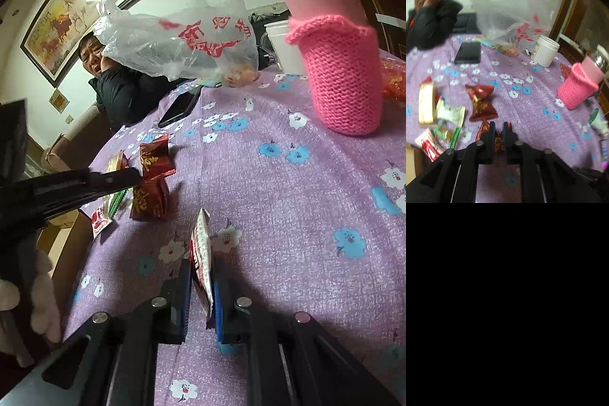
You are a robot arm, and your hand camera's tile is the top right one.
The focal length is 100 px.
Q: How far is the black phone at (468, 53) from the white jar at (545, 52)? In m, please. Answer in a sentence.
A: The straight-line distance between the black phone at (468, 53) and the white jar at (545, 52) is 0.255 metres.
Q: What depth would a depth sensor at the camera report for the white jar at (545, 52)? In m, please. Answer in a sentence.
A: The depth at the white jar at (545, 52) is 0.281 metres.
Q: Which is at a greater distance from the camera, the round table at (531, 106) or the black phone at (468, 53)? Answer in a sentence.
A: Of the round table at (531, 106) and the black phone at (468, 53), the one with the larger depth is the black phone.
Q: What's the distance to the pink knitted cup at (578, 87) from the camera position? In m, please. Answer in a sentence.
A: The pink knitted cup at (578, 87) appears at a camera distance of 0.181 metres.
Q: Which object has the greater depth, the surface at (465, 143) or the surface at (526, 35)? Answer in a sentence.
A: Between the surface at (526, 35) and the surface at (465, 143), the one that lies farther from the camera is the surface at (526, 35).
